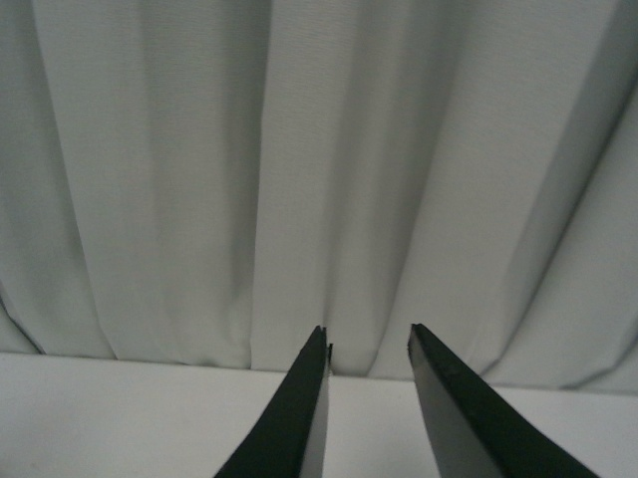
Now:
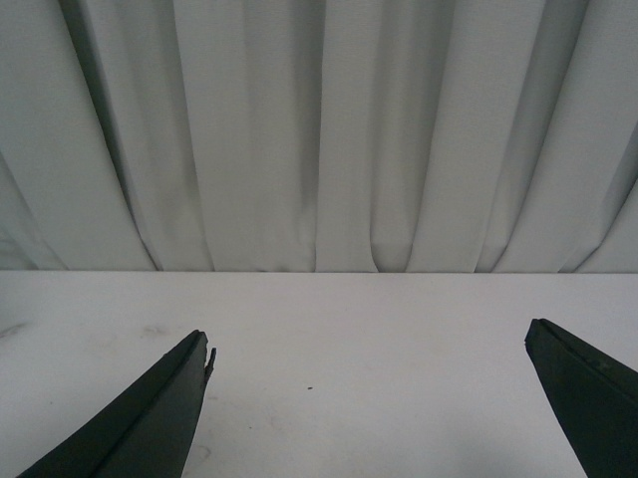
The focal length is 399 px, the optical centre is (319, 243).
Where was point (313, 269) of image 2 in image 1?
[248, 366]
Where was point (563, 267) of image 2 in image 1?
[566, 384]
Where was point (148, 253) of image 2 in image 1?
[21, 330]
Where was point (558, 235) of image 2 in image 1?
[566, 353]
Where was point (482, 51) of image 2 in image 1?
[501, 120]
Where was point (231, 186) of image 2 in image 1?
[131, 263]
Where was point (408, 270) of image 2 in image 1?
[370, 375]
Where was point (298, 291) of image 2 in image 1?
[222, 400]
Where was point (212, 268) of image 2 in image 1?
[114, 356]
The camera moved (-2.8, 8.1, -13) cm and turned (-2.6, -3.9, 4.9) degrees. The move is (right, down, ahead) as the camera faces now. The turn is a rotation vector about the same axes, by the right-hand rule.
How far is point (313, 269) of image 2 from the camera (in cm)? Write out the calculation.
Same point in image 1: (248, 366)
Lens distortion: small
Without the rotation = (248, 366) rotated by (2.6, 3.9, -4.9) degrees = (286, 350)
Shift in y = 350 − 269 = 81 px
Pixels from centre = 350 − 243 = 107 px
Depth = (focal length × move down − pixels from centre × move ahead) ÷ shift = (399 × 8.1 − 107 × (-13)) ÷ 81 = (3231.9 − (-1391)) ÷ 81 = 4622.9 ÷ 81 = 57.1 cm
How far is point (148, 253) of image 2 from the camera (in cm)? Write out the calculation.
Same point in image 1: (21, 330)
Lens distortion: small
Without the rotation = (21, 330) rotated by (2.6, 3.9, -4.9) degrees = (71, 330)
Shift in x = 71 − 148 = -77 px
Pixels from centre = 71 − 319 = -248 px
Depth = (focal length × move right − pixels from centre × move ahead) ÷ shift = (399 × (-2.8) − (-248) × (-13)) ÷ (-77) = (-1117.2 − 3224) ÷ (-77) = -4341.2 ÷ (-77) = 56.4 cm
